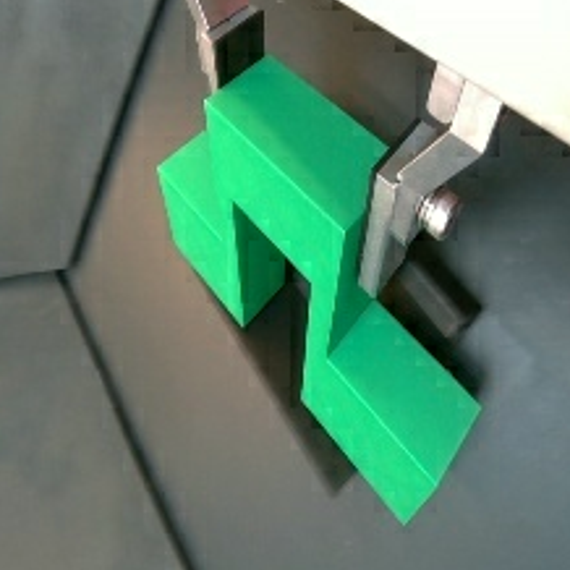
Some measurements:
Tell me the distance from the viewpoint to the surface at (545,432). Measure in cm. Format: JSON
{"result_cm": 16.9}

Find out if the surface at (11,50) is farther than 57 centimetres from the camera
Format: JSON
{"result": false}

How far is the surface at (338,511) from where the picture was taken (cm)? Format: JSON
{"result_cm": 22.4}

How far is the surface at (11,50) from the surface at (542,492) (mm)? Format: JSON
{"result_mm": 391}

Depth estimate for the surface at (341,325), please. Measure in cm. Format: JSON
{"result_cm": 15.4}

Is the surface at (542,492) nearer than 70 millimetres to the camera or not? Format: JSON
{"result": false}

